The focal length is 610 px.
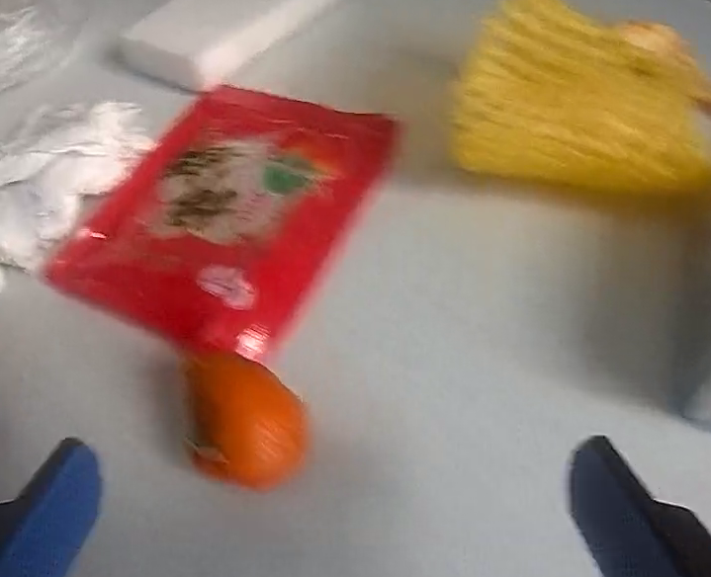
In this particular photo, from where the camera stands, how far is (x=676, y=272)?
193 millimetres

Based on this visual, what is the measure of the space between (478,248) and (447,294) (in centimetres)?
2.2

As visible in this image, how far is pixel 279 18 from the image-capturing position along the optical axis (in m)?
0.26

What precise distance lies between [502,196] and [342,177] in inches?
2.29

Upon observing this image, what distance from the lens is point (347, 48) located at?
0.27 m

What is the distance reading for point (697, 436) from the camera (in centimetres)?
16.1

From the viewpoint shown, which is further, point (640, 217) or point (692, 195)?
point (640, 217)

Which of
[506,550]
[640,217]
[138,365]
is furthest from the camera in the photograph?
[640,217]

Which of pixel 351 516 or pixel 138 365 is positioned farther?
pixel 138 365

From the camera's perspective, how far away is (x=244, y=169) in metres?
0.22

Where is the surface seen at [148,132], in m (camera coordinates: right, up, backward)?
(-0.087, 0.066, -0.242)

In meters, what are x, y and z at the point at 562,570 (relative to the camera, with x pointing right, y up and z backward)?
(0.055, -0.075, -0.143)

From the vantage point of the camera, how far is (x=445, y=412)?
0.17 meters

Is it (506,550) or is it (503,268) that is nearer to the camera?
(506,550)

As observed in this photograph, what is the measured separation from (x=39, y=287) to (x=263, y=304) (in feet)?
0.29

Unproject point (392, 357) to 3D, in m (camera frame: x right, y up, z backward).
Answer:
(0.011, -0.020, -0.182)

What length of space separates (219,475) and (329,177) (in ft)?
0.37

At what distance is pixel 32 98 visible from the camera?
26.9 cm

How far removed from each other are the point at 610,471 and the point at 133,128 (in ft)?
0.74

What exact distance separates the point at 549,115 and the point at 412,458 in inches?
4.47

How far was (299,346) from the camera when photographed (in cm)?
18.5

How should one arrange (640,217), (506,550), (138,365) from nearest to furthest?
1. (506,550)
2. (138,365)
3. (640,217)

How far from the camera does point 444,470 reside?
161 mm
